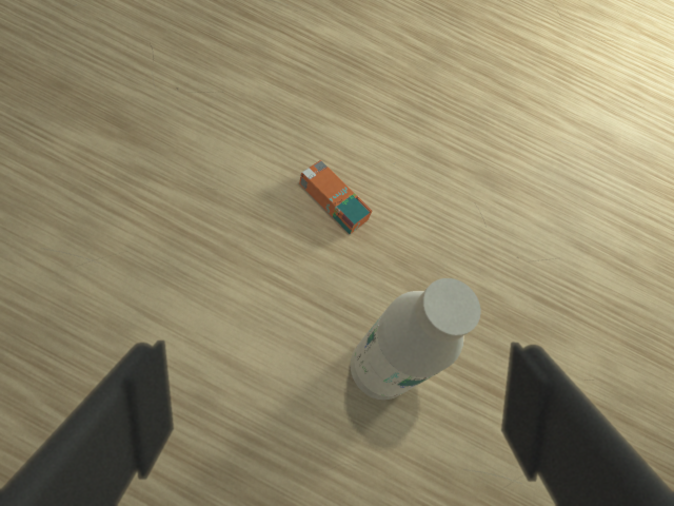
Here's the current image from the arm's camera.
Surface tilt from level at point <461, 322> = 0 degrees
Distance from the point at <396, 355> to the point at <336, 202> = 16.7 cm
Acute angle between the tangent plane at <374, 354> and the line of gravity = 0 degrees
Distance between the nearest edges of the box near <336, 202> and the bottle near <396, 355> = 8.9 cm
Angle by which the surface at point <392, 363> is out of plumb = 0 degrees
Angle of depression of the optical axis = 62 degrees
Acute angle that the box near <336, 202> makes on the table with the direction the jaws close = 46 degrees
